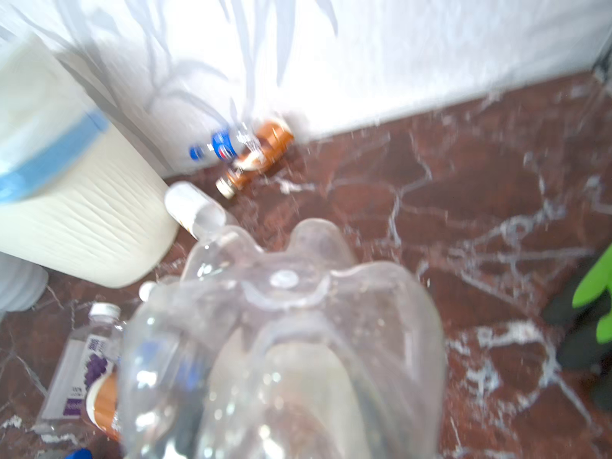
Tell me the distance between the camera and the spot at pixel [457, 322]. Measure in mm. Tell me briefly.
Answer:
Roughly 288 mm.
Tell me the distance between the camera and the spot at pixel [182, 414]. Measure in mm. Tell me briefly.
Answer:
Roughly 149 mm.
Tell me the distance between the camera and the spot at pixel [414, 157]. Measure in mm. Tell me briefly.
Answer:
Roughly 406 mm.
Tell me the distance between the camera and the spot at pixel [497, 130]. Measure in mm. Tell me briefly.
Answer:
Roughly 389 mm.
